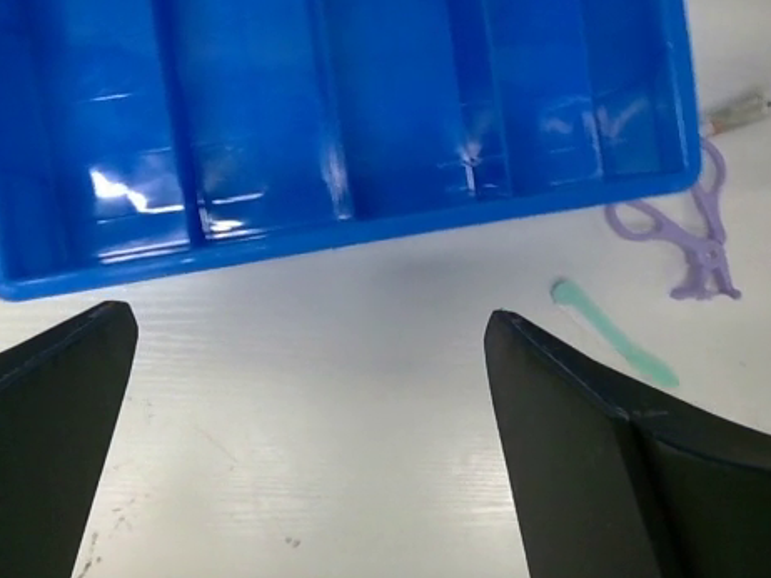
if the hand moves 0.1 m straight ahead, does it still fall short of the blue tray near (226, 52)
Write 1 for yes and 0 for no. 1
Looking at the image, how far left or right of the fingertips is the blue tray? 0.057 m to the left
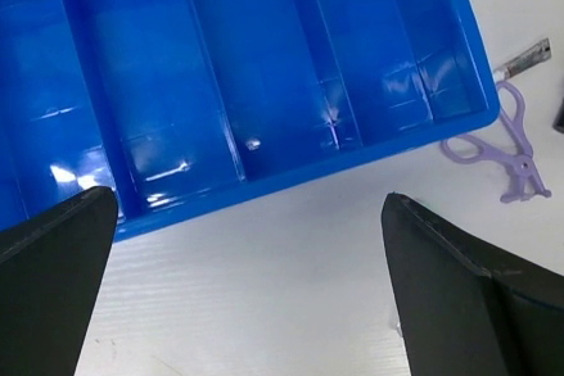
if the hand moves 0.4 m straight ahead, does it still fall short of the blue tray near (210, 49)
Write 1 for yes and 0 for no. 0
Looking at the image, how far left or right of the fingertips is the blue tray? 0.039 m to the left
